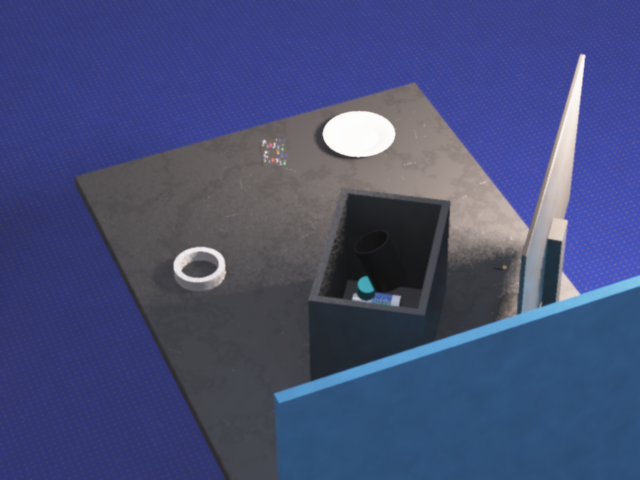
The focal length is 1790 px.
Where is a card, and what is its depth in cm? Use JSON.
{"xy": [274, 152], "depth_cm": 369.1}
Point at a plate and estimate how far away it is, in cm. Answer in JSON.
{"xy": [358, 133], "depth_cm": 372.8}
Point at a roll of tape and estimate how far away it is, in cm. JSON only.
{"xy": [197, 256], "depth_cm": 344.6}
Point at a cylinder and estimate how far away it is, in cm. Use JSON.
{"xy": [365, 289], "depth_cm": 327.5}
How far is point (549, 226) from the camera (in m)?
3.080
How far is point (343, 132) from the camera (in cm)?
373.1
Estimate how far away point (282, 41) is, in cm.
520.0
